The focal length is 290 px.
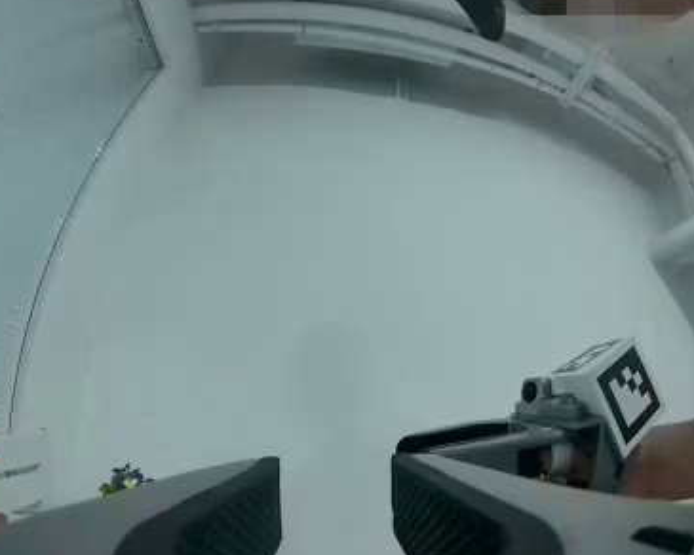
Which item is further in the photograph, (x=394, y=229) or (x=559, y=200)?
(x=559, y=200)

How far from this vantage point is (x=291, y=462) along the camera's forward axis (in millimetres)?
767

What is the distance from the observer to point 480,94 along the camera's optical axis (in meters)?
1.64

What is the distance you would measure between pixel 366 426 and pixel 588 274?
1311 millimetres

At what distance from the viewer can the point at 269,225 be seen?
109.2 cm

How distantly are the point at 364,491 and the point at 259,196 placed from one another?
1153 millimetres

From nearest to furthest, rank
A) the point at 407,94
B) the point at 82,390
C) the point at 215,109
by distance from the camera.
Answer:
the point at 82,390 < the point at 215,109 < the point at 407,94

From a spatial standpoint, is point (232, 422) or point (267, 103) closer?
point (232, 422)

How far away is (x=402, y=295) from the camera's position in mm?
1034

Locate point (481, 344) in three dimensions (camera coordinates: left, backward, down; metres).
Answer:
(-0.506, -0.992, 0.241)

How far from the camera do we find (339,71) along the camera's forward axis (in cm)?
156.9

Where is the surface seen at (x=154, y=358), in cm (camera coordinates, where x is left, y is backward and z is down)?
(67.2, -85.6, 26.5)

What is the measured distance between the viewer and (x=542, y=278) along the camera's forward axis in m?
1.15

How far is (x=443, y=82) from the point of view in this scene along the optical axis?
1641 millimetres

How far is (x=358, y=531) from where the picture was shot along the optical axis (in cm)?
68.5

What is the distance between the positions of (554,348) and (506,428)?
110.8 cm

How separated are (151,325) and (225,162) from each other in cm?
76.0

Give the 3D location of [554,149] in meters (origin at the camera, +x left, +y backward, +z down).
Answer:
(-1.264, -1.521, -0.829)

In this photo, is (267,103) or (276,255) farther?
(267,103)

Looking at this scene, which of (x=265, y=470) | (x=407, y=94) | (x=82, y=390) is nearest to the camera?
(x=265, y=470)

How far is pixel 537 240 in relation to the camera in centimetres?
122.2

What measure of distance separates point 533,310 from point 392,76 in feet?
5.02

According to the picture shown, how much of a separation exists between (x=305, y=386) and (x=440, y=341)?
19.69 inches
